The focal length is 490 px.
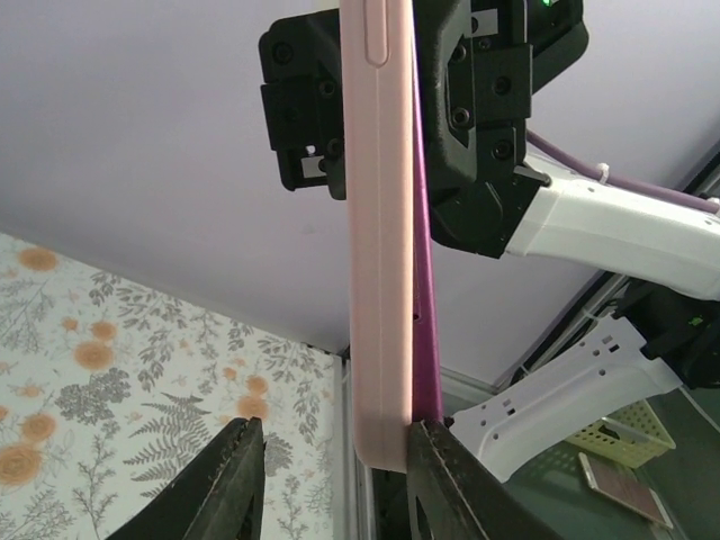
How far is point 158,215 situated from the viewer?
67.2 centimetres

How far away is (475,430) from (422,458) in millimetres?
425

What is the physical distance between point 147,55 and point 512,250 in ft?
1.620

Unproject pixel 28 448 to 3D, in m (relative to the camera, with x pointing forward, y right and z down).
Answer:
(0.427, -0.307, 0.165)

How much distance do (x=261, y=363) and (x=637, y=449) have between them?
65.5 cm

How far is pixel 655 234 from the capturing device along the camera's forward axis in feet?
1.077

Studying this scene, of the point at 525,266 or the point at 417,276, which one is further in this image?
the point at 525,266

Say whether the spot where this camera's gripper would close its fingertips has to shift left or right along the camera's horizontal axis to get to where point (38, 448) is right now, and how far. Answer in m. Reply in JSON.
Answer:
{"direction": "left", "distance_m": 0.295}

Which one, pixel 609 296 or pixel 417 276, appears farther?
pixel 609 296

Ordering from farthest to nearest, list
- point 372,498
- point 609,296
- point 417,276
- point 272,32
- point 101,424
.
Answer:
point 609,296 > point 372,498 > point 101,424 > point 272,32 > point 417,276

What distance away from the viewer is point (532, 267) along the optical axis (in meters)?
0.765

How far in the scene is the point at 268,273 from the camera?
2.409ft

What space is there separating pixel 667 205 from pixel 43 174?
2.308 feet

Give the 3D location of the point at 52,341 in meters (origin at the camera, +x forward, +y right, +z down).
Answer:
(0.523, -0.347, 0.081)

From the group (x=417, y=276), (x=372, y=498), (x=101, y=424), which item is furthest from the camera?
(x=372, y=498)

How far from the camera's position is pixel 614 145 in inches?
25.88

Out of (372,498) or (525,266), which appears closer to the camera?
(372,498)

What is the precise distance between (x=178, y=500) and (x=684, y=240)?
363 mm

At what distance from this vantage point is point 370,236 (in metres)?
0.088

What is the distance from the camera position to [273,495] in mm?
517

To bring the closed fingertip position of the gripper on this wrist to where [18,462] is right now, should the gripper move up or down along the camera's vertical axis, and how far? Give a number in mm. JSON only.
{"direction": "down", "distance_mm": 139}

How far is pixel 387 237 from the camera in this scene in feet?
0.287

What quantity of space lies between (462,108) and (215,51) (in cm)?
47.2

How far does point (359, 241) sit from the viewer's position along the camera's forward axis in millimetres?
89

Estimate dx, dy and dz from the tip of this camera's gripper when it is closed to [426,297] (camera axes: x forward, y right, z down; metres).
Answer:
(-0.004, 0.017, -0.029)

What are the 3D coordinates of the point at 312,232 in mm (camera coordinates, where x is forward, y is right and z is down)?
(703, -70, -54)

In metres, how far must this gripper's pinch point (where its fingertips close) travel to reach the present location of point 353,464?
0.547
